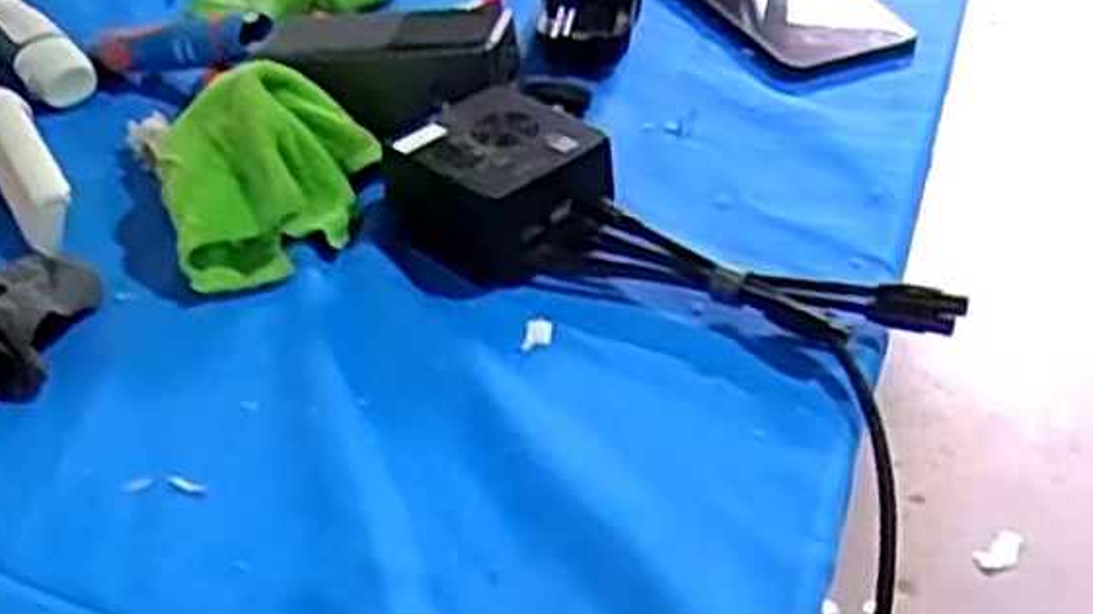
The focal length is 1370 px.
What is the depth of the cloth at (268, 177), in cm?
62.0
